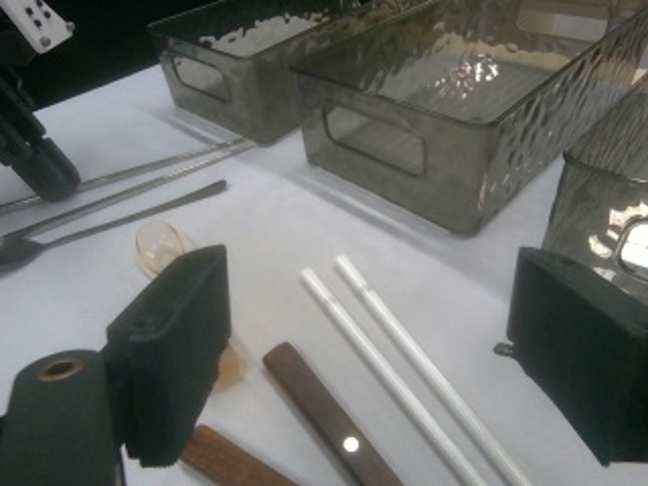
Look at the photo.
Depth reading at the small amber spoon at (x=156, y=244)? Answer in a sentence.
=> The small amber spoon at (x=156, y=244) is at a depth of 29.7 cm.
Need depth of the point at (x=250, y=260) from the camera. Answer in a sentence.
=> From the viewpoint of this photo, the point at (x=250, y=260) is 27.6 cm away.
Which has the lower depth value, the point at (x=276, y=96) or the point at (x=426, y=116)? Answer in a sentence.
=> From the camera's viewpoint, the closer of the point at (x=276, y=96) and the point at (x=426, y=116) is the point at (x=426, y=116).
Report the depth value at the point at (x=254, y=169). Answer in a sentence.
=> The distance between the camera and the point at (x=254, y=169) comes out to 35.3 cm.
Please verify whether the lens is less than 9.8 cm from the point at (x=314, y=395).
=> No
Looking at this photo, what's the depth of the point at (x=428, y=146)? Answer in a sentence.
=> Relative to the camera, the point at (x=428, y=146) sits at a depth of 24.5 cm.
What's the depth to the point at (x=377, y=183)? Answer in a sentence.
=> The camera sees the point at (x=377, y=183) at a depth of 29.9 cm.
